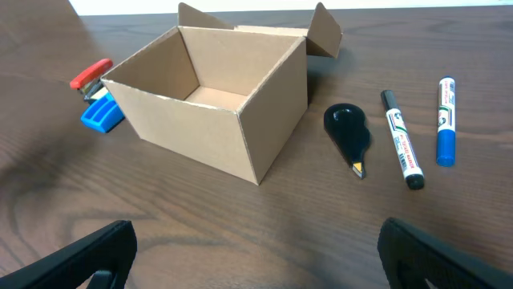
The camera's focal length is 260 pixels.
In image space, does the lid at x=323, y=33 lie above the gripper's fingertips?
yes
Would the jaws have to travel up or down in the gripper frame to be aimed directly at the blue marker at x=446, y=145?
down
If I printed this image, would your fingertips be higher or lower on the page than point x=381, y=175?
lower
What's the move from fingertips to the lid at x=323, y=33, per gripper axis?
7.8 cm to the right, 6.3 cm up, 25.2 cm forward
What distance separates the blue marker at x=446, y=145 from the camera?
25.2 cm
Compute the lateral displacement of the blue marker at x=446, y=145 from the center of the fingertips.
18.7 cm to the right
